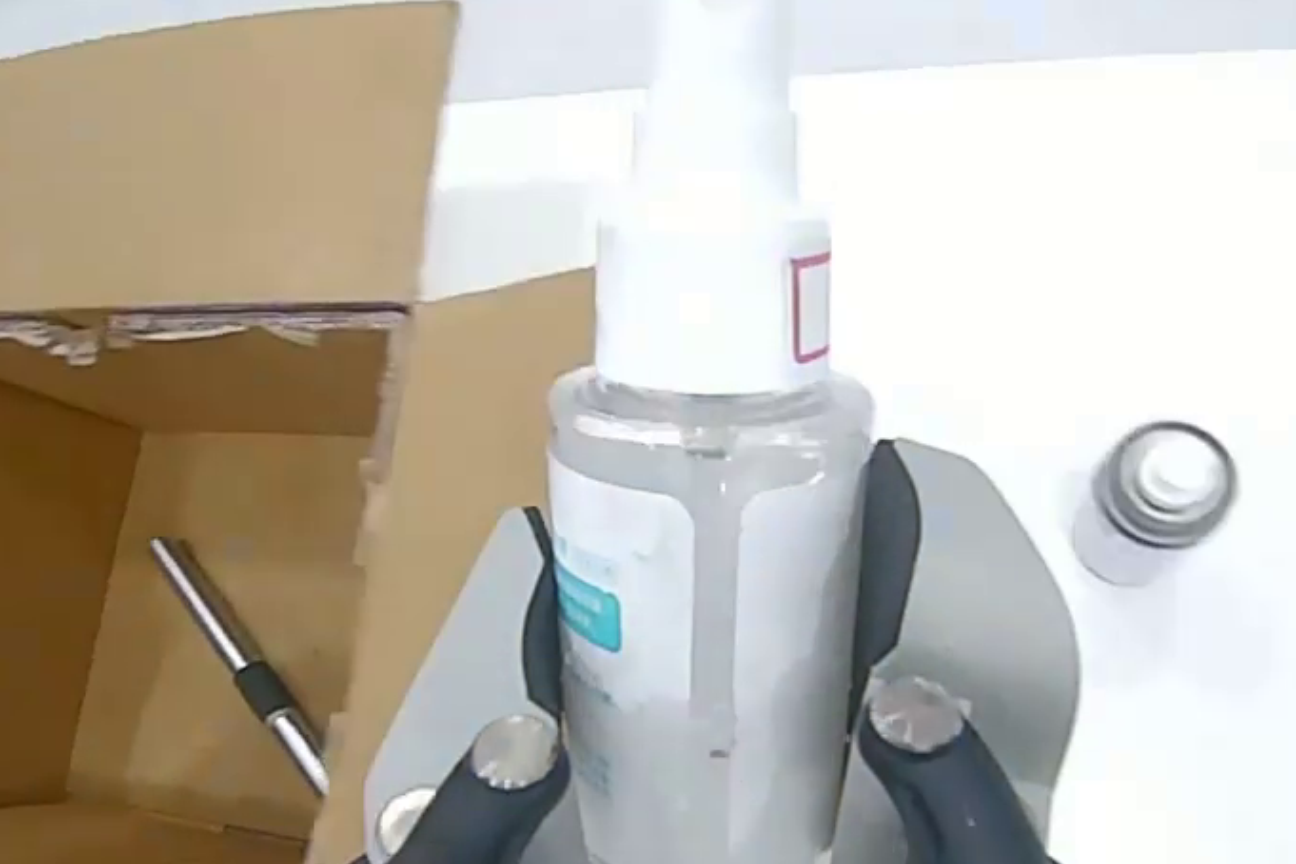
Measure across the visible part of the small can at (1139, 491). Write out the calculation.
Real size ≈ 4.1 cm
Edges: (1105, 457), (1193, 545)
Size in the image = √((1193 - 1105)² + (545 - 457)²) = 124 px
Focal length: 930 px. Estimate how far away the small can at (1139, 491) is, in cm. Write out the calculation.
Distance = focal length × real size / size in the image = 930 × 4.1 / 124 = 30.7 cm
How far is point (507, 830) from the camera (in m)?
0.08
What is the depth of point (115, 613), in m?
0.52
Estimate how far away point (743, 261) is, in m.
0.09
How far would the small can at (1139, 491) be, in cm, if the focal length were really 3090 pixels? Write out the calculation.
Distance = focal length × real size / size in the image = 3090 × 4.1 / 124 = 102.2 cm
